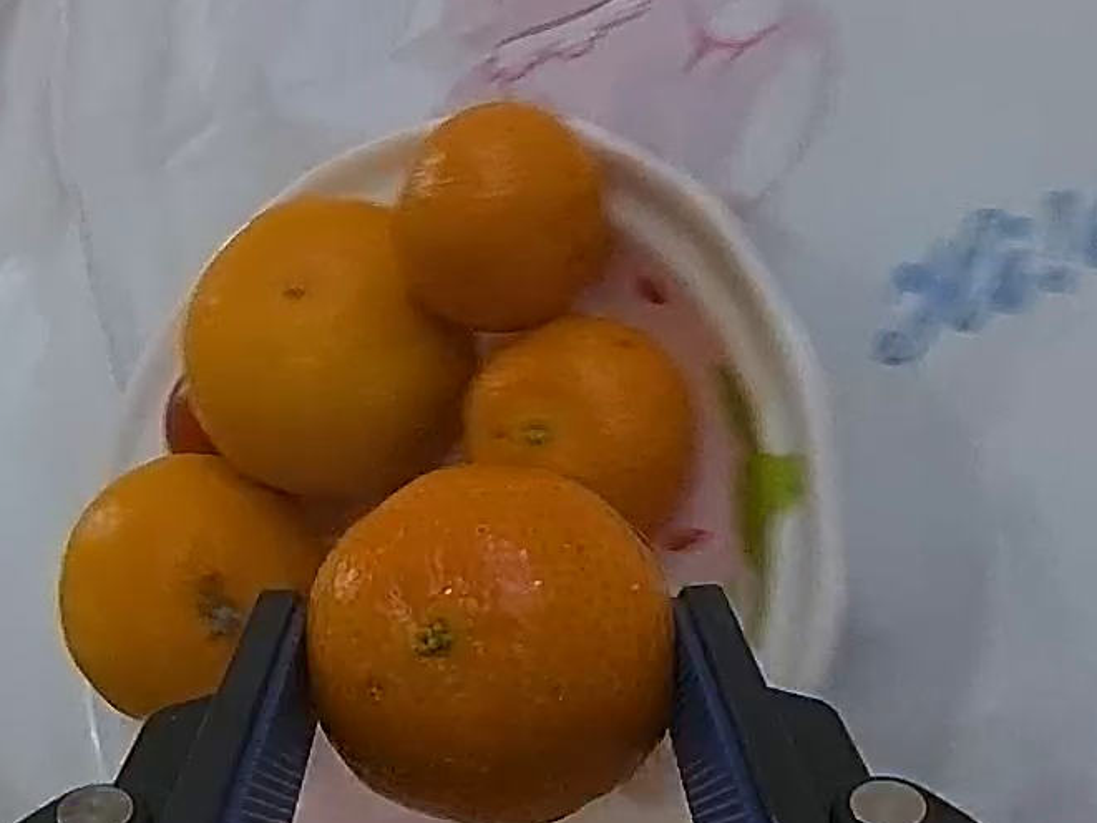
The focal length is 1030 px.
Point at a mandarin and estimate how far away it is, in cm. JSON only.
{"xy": [492, 666], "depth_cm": 9.8}
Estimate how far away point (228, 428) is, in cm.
20.9
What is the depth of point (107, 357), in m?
0.293
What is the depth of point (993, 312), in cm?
15.7
